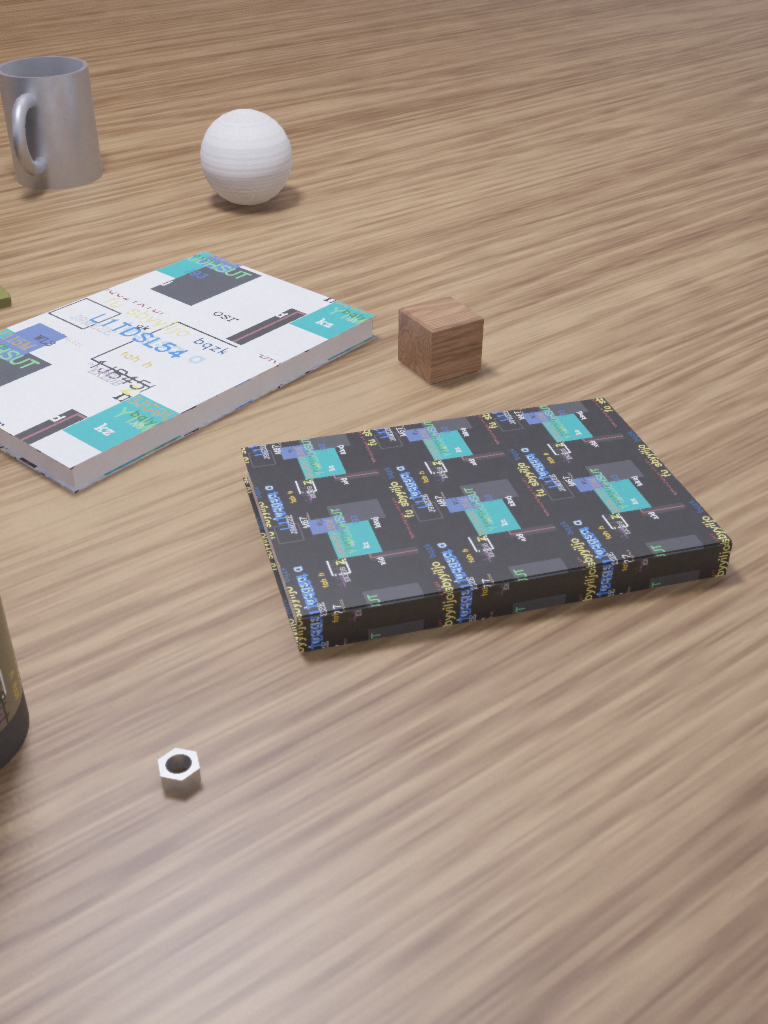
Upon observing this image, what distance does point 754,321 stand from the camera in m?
0.672

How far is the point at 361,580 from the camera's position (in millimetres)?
438

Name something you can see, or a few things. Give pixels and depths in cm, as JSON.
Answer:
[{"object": "book", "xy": [471, 521], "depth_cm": 47.1}, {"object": "block", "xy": [440, 339], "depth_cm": 59.0}]

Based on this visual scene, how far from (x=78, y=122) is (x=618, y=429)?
523mm

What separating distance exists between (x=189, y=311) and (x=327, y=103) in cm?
49.4

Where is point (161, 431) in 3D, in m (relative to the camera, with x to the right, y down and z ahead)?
(-0.109, -0.039, 0.547)

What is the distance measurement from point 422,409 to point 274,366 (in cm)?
8.2

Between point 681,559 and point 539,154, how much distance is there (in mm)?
571

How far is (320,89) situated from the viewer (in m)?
1.096

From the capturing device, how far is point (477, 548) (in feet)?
1.493

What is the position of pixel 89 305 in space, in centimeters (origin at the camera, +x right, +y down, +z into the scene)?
(-17.1, -12.0, 65.2)

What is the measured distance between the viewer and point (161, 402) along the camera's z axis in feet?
1.833

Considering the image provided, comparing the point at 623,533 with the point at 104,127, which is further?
the point at 104,127

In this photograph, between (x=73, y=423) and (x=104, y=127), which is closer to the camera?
(x=73, y=423)

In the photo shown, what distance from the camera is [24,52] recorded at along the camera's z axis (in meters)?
1.213

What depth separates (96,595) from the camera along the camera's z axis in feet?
1.498

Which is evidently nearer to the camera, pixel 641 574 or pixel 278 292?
pixel 641 574

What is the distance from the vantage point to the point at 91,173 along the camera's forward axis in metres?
0.865
